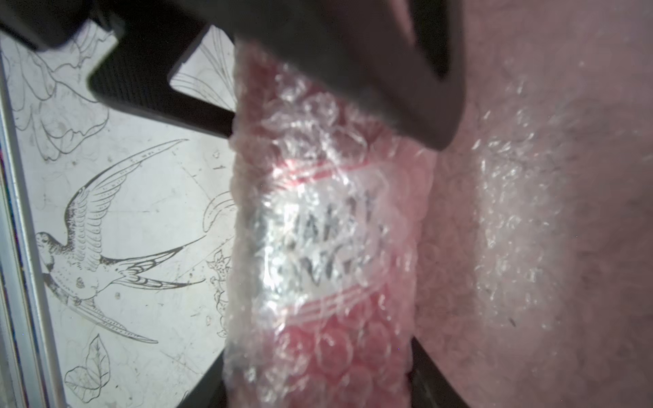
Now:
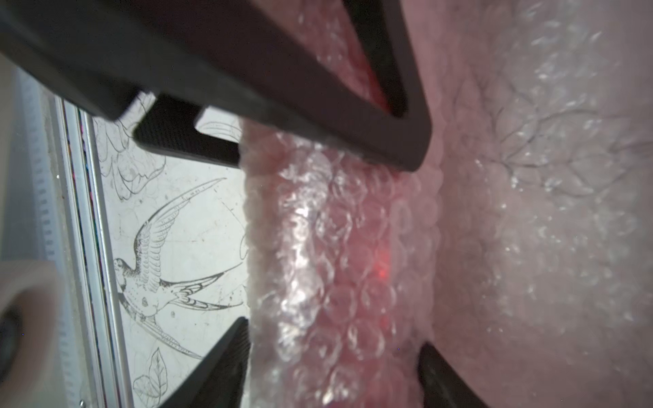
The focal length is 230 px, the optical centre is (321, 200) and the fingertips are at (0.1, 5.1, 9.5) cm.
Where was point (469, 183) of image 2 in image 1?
[458, 167]
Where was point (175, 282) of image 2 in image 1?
[121, 259]
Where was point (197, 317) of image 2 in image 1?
[149, 297]
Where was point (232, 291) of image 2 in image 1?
[193, 267]
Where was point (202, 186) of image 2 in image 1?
[157, 147]
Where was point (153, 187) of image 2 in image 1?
[92, 146]
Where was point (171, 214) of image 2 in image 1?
[115, 180]
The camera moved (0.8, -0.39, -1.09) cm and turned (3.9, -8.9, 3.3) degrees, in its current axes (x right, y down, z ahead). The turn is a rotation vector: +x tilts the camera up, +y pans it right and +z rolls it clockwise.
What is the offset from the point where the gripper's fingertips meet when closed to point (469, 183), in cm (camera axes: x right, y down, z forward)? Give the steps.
Match in image 1: (458, 167)
Lens distortion: small
Corrected for the turn = (458, 167) rotated by (-3.9, 8.9, -3.3) degrees = (508, 170)
Disparity in x = 508 - 469 = 39 px
Pixels from centre = 508 - 321 = 187 px
Depth = (focal length × move right - pixels from centre × move ahead) / disparity = (230 × 0.8 - 187 × (-1.09)) / 39 = (184 - (-203.83)) / 39 = 387.83 / 39 = 9.9 cm
Right of the camera = (x - centre x) × depth / focal length = (469 - 321) × 9.9 / 230 = 6.4 cm
Down from the camera = (y - centre y) × depth / focal length = (183 - 200) × 9.9 / 230 = -0.7 cm
Offset = (right, down, depth) - fingertips = (6.4, -0.7, 9.9) - (0.1, 5.1, 9.5) = (6.3, -5.8, 0.4) cm
Between the fingers? no
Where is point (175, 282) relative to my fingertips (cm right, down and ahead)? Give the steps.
Match in image 1: (121, 259)
Lens distortion: small
Corrected for the turn = (121, 259) rotated by (-3.9, 8.9, -3.3) degrees = (177, 278)
Disparity in y = 278 - 282 = -4 px, too small to triangulate
Depth ≈ 18.3 cm
Right of the camera ≈ -11.7 cm
Down from the camera ≈ 6.1 cm
Offset = (right, down, depth) - fingertips = (-11.7, 6.1, 18.3) - (0.1, 5.1, 9.5) = (-11.8, 1.0, 8.8) cm
Between the fingers? no
